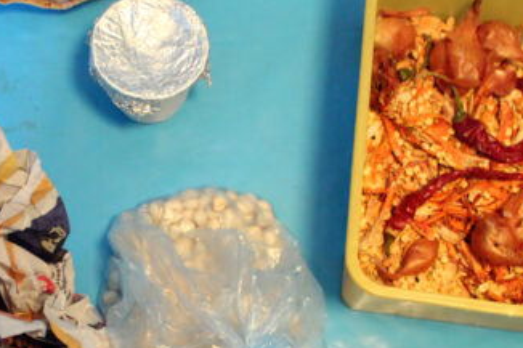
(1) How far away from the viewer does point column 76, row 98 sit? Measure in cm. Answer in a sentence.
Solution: Point column 76, row 98 has a depth from the camera of 62.5 centimetres.
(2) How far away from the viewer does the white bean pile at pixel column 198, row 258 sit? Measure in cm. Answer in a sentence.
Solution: The white bean pile at pixel column 198, row 258 has a depth from the camera of 57.0 centimetres.
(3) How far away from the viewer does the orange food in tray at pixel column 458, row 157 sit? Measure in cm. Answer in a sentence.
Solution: The orange food in tray at pixel column 458, row 157 has a depth from the camera of 58.4 centimetres.
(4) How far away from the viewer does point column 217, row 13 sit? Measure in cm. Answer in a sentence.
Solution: Point column 217, row 13 has a depth from the camera of 63.9 centimetres.
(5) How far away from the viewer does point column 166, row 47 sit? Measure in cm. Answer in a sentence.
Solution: Point column 166, row 47 has a depth from the camera of 58.9 centimetres.
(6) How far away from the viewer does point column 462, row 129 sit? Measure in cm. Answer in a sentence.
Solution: Point column 462, row 129 has a depth from the camera of 58.6 centimetres.
